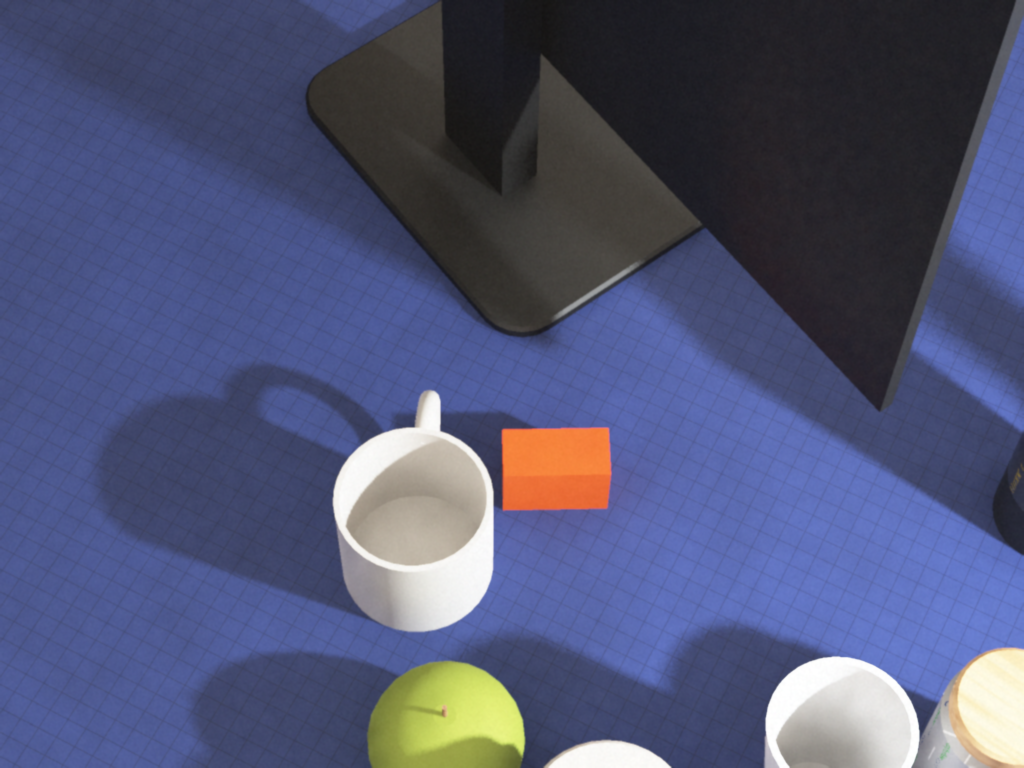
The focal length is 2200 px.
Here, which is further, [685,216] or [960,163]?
[685,216]

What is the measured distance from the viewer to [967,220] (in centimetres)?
126.9

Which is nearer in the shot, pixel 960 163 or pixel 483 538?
pixel 960 163

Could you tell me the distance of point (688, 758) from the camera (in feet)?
3.646

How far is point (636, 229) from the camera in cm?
125.2

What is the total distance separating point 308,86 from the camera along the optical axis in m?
1.300

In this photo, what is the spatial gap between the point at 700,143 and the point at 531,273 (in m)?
0.192

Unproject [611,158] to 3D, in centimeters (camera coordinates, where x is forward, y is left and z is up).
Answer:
(127.6, -5.8, 13.1)

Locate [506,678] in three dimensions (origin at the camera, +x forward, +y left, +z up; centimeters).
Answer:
(113.1, 0.3, -15.1)

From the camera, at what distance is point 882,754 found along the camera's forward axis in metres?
1.048

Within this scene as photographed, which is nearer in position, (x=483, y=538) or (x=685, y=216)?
(x=483, y=538)

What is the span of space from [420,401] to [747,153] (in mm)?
220

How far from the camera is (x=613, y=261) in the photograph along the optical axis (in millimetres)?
1242

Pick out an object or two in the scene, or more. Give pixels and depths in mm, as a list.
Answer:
- block (555, 468): 1144 mm

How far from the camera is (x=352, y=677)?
1.131m

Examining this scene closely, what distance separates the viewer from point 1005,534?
1.167 meters

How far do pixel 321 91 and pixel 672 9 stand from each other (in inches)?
13.15

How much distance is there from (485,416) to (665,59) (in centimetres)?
24.6
